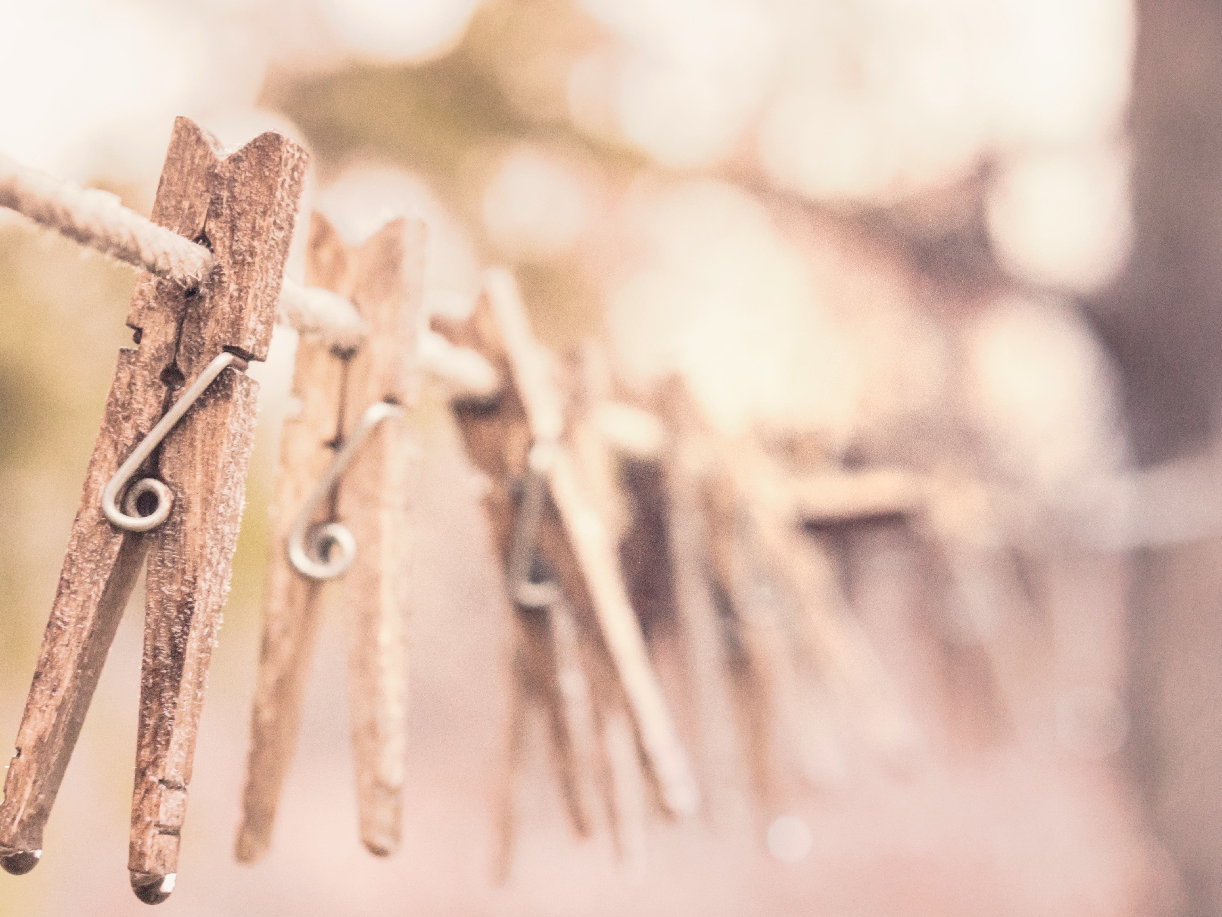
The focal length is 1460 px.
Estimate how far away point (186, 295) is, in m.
0.144
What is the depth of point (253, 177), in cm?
14.2
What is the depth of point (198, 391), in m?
0.140
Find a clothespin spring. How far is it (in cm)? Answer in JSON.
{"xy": [145, 451], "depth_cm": 13.9}
